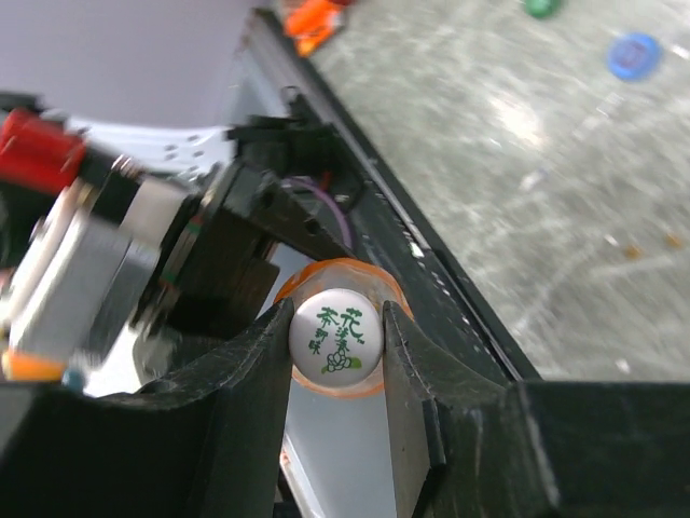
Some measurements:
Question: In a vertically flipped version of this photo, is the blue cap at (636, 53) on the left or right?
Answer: right

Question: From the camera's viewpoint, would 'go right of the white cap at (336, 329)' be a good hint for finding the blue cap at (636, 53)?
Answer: yes

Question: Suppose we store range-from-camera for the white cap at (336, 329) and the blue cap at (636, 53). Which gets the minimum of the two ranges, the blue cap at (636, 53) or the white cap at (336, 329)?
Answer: the white cap

